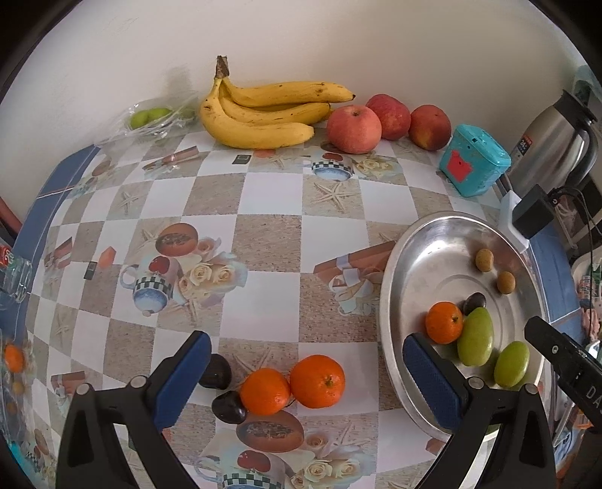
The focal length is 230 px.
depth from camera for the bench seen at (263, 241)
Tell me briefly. It's 8.6 in away.
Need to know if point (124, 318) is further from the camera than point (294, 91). no
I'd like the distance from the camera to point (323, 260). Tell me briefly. I'd say 8.4 in.
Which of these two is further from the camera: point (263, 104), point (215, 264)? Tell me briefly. My answer is point (263, 104).
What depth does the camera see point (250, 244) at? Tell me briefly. Roughly 8.5 in.
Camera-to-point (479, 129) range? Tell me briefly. It's 8.5 in away.
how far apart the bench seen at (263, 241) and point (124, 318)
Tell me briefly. ~6.6 in
